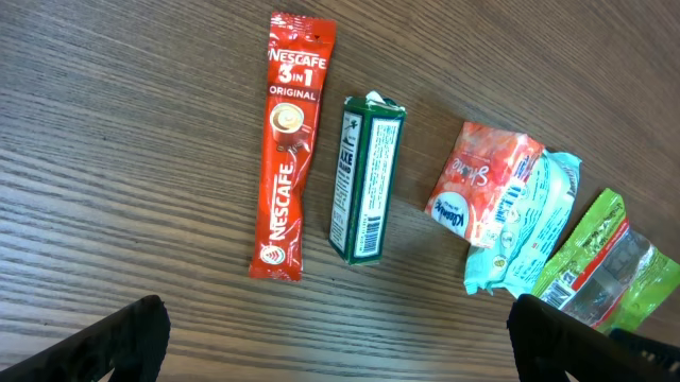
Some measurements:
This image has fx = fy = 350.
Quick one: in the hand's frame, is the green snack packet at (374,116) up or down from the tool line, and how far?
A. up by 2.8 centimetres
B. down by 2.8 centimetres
A
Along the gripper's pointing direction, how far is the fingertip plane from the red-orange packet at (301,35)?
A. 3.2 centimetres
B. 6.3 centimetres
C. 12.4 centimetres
C
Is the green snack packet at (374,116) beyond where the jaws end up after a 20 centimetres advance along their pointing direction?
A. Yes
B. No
B
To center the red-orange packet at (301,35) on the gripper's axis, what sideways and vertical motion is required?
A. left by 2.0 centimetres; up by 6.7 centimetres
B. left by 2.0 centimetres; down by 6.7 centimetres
A
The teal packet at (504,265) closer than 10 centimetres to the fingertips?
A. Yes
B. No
B
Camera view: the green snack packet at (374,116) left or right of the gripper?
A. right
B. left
A
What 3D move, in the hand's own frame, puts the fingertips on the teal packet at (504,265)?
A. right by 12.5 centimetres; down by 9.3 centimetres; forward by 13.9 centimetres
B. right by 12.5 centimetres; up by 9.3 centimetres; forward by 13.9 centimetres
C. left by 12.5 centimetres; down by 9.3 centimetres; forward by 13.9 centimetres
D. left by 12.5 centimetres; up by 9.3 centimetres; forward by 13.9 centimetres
A
